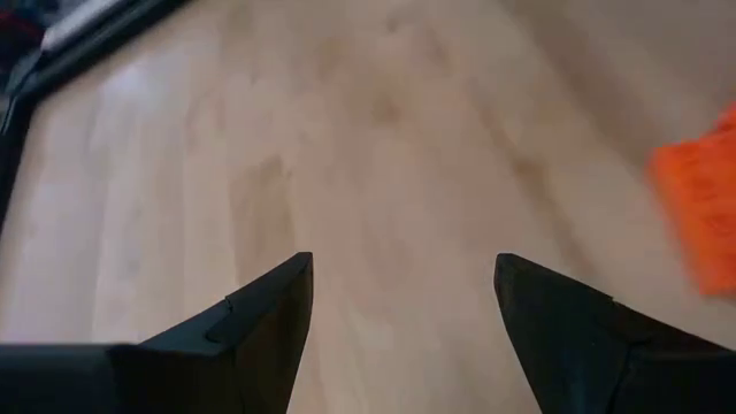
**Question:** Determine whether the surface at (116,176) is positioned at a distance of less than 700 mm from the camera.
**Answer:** Yep

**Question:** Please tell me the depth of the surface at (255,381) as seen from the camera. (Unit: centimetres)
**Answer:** Roughly 6.8 cm

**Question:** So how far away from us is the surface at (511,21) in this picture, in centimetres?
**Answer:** Roughly 24.2 cm

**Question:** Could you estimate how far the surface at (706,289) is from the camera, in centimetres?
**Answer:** Roughly 15.0 cm

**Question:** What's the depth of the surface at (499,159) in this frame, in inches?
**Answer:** Roughly 8.2 in

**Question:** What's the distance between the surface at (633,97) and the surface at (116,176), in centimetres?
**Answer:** Roughly 41.2 cm

